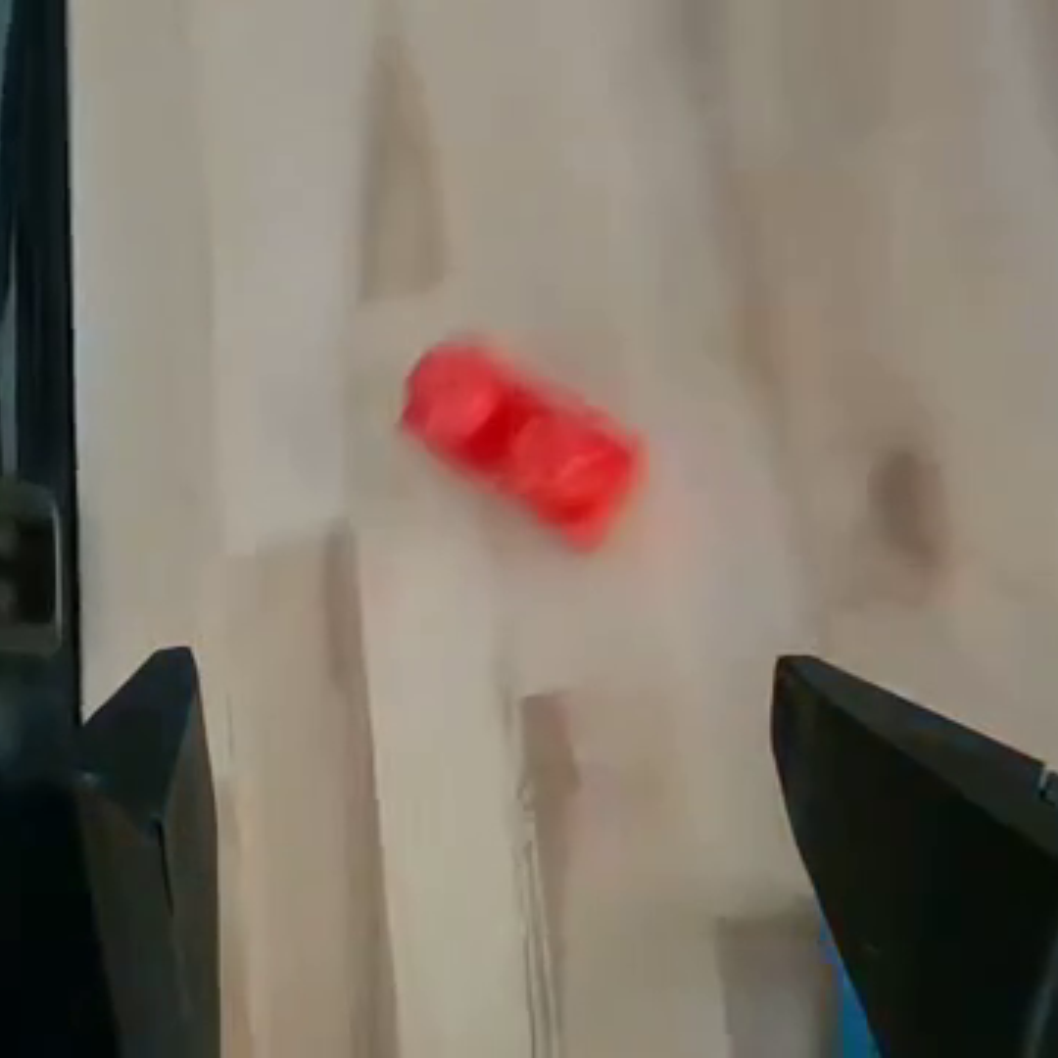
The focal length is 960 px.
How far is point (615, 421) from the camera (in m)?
0.276
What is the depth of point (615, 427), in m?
0.275
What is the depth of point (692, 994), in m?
0.244
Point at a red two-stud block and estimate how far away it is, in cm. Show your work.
Location: (506, 427)
Edge pixels: (415, 365), (622, 501)
Span in the image = √((622 - 415)² + (501 - 365)²) = 248 px
Physical span ≈ 6.6 cm
Depth = focal length · physical span / span in the image = 960 · 6.6 / 248 = 25.5 cm
